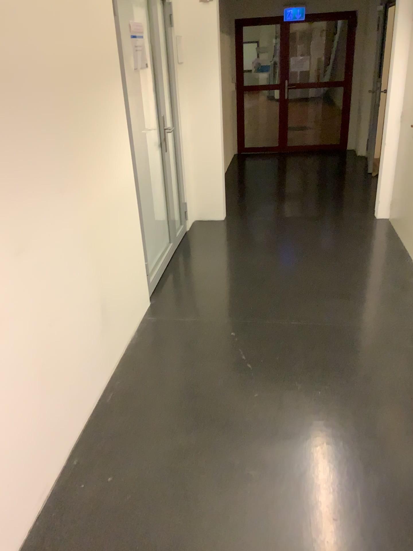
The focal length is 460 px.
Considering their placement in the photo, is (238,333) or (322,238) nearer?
(238,333)

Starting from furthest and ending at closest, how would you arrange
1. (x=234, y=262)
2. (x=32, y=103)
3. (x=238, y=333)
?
(x=234, y=262) → (x=238, y=333) → (x=32, y=103)

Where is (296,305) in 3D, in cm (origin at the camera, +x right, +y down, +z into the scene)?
(61, 24, 308)

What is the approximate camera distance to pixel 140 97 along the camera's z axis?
3.17 meters

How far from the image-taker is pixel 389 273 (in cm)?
342

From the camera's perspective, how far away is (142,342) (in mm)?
2766

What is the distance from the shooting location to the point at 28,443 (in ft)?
5.52

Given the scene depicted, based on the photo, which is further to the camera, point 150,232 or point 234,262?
point 234,262

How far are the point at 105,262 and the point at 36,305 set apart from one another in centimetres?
75

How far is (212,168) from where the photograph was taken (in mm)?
4578

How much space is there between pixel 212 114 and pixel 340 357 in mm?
2756

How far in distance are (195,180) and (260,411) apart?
285 cm

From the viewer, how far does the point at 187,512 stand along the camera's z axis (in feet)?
5.63

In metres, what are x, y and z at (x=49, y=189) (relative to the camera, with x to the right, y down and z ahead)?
(-0.61, -0.31, 1.80)

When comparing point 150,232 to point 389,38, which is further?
point 389,38

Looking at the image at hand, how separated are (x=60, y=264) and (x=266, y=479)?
1210mm

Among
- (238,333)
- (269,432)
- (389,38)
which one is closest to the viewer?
(269,432)

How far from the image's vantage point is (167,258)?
388cm

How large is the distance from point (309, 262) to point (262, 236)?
2.24ft

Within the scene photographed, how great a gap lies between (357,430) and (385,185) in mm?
2879

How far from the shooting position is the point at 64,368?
1.96 meters

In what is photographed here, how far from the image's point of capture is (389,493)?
1743mm

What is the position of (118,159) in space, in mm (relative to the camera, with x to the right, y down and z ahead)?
(-490, -618, 2572)
